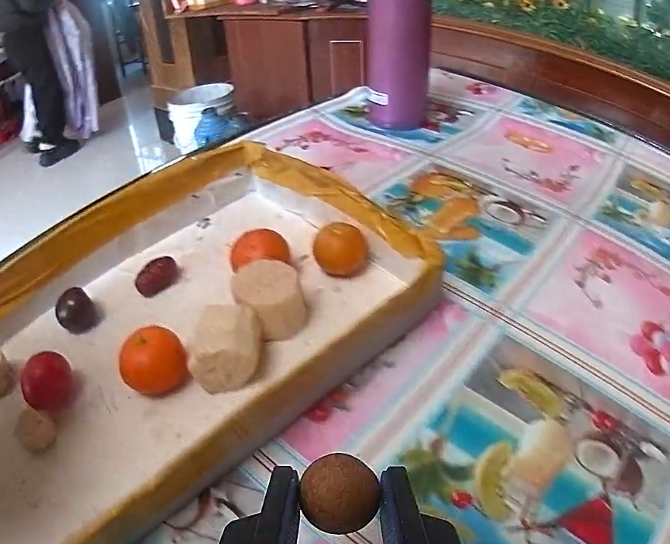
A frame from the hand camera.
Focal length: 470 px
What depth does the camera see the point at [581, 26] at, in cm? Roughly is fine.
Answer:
99cm
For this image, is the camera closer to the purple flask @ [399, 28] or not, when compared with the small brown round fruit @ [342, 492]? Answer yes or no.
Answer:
no
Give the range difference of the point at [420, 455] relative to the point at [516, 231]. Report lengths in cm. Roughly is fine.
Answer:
-13cm
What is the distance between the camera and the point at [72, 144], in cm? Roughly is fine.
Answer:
252cm
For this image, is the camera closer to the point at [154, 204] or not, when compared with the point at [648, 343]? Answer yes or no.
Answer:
no
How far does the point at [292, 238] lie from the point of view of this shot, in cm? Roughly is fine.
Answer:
31cm
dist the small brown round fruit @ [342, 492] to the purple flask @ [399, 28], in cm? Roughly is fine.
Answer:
42cm
